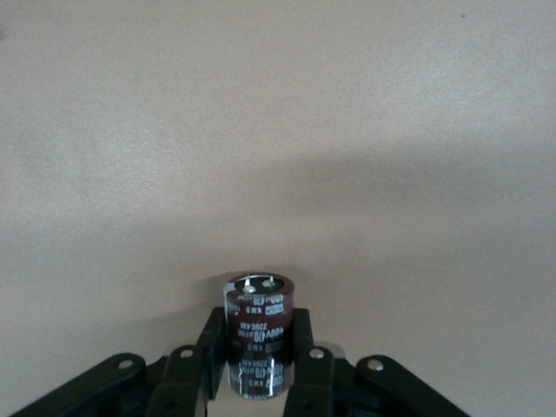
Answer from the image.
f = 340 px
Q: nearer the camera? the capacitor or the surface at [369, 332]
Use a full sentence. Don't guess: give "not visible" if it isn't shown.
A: In the depth comparison of the capacitor and the surface at [369, 332], the closer one is the capacitor.
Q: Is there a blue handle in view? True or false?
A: False.
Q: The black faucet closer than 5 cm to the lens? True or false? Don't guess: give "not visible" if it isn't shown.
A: not visible
